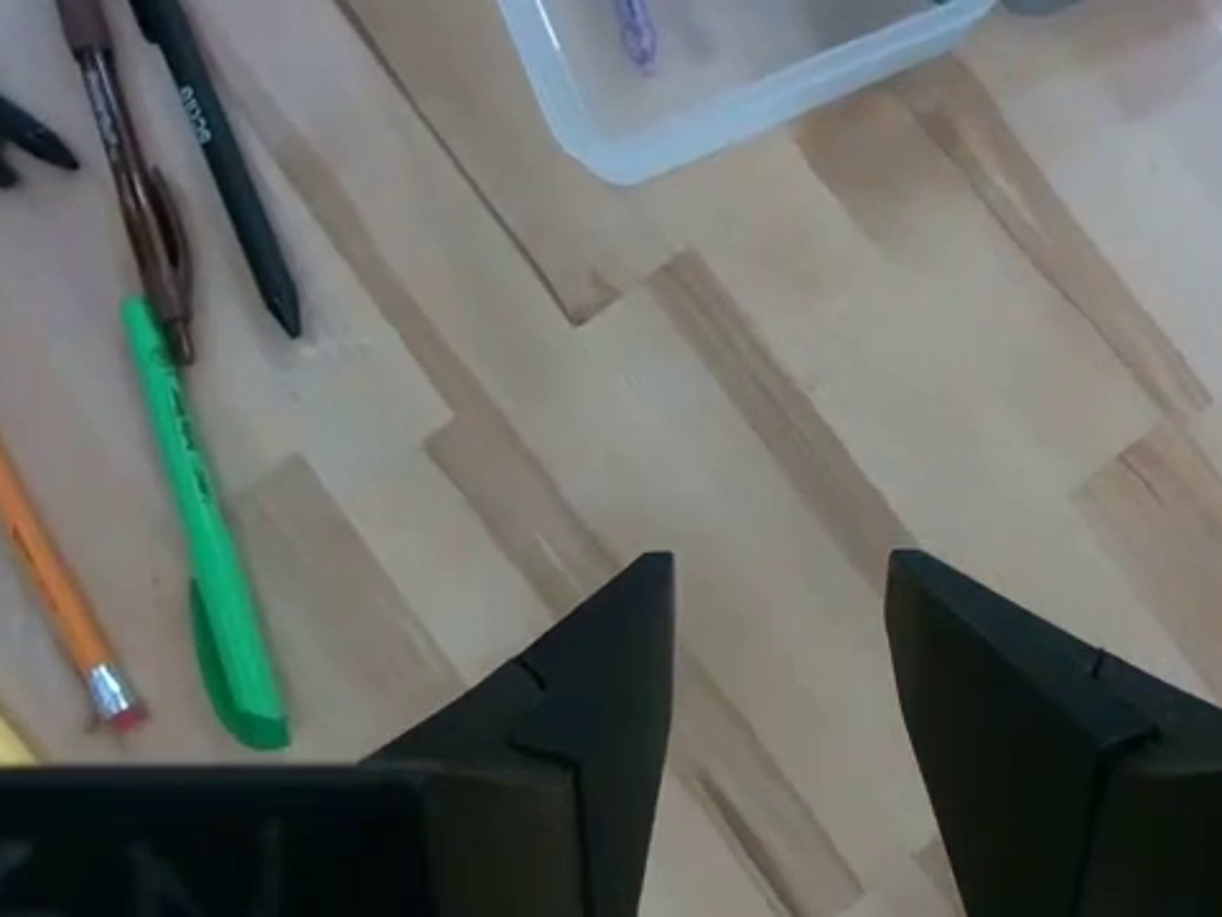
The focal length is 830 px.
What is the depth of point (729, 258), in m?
0.251
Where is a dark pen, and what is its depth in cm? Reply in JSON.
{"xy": [151, 220], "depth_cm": 24.3}
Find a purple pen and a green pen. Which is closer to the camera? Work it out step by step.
Purple pen: pixel (642, 39), depth ≈ 25.4 cm
Green pen: pixel (235, 666), depth ≈ 23.0 cm
Depths: 23.0 < 25.4
Closer: green pen
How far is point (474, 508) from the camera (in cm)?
24.4
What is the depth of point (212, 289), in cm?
24.7
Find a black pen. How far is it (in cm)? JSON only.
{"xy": [276, 289], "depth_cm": 24.2}
